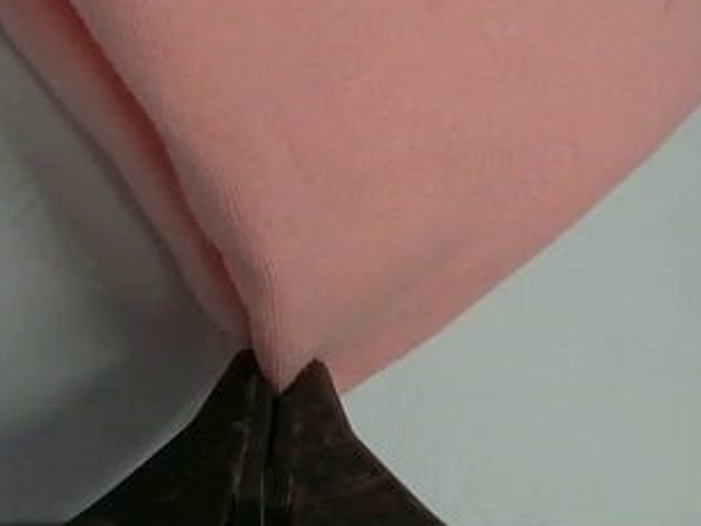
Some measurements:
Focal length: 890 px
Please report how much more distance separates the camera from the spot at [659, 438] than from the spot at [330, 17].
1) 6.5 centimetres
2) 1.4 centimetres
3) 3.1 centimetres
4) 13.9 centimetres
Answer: 4
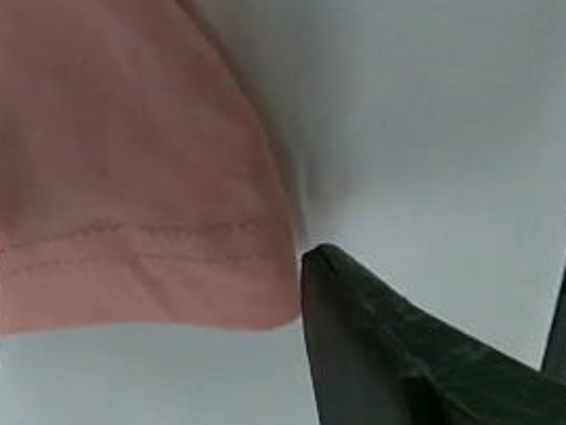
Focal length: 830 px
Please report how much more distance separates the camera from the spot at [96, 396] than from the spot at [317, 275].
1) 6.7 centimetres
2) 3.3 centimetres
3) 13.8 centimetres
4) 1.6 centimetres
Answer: 1
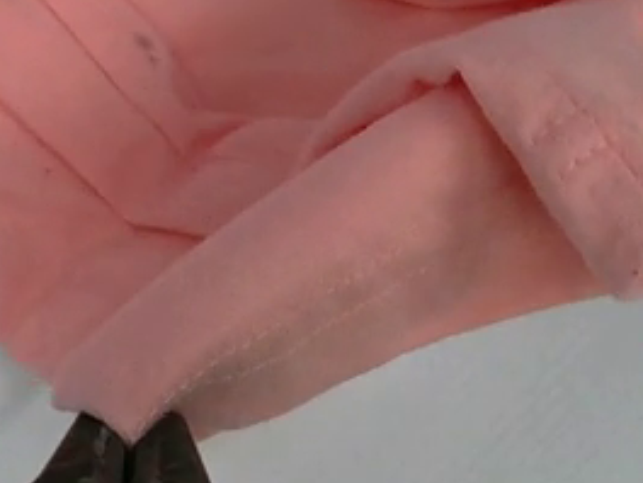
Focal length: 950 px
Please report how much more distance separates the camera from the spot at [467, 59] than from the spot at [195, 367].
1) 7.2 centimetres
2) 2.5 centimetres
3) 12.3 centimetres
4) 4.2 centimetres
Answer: 2
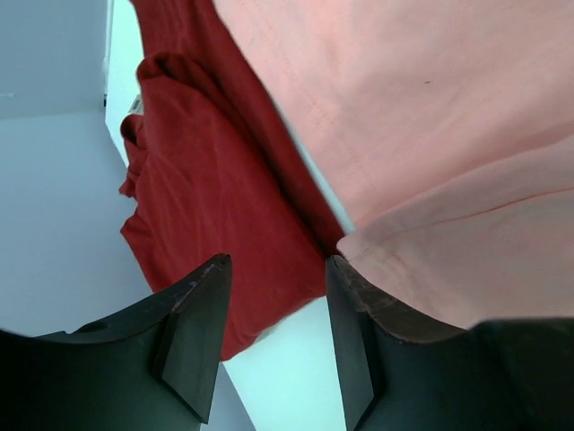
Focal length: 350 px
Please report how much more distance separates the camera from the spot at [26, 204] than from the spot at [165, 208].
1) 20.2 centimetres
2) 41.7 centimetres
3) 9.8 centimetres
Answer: 3
